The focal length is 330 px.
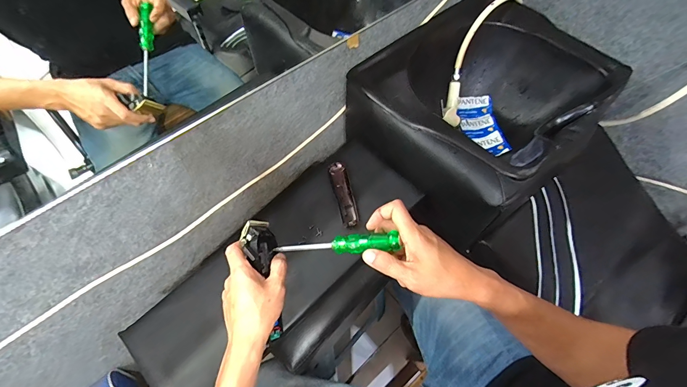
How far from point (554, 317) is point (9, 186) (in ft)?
3.480

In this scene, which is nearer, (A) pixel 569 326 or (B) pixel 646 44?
(A) pixel 569 326

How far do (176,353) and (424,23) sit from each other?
2.779 ft

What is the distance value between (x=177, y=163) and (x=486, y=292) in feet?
1.623

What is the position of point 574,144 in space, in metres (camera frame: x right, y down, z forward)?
(0.483, -0.103, 0.687)

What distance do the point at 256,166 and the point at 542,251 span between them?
63.0 cm

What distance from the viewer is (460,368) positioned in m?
0.577

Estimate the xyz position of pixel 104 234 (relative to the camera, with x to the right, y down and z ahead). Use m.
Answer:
(-0.384, 0.065, 0.527)

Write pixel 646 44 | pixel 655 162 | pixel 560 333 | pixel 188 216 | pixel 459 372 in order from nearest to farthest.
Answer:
pixel 560 333, pixel 459 372, pixel 188 216, pixel 646 44, pixel 655 162

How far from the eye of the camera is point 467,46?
0.787m

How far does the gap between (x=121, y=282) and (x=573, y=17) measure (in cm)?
118.6

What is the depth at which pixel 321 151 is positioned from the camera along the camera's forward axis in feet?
2.721

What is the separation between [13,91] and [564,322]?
3.089 feet

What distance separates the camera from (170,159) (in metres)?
0.526

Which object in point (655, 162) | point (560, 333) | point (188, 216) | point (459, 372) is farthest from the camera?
point (655, 162)

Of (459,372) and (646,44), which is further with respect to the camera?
(646,44)

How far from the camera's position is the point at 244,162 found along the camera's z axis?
0.654 m

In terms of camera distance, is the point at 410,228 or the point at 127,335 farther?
the point at 127,335

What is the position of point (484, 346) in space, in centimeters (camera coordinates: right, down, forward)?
(25.6, 27.7, 59.4)

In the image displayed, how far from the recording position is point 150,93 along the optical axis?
37.46 inches

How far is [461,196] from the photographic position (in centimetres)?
61.6

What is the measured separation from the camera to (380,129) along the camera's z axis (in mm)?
675

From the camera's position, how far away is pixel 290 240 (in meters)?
0.645
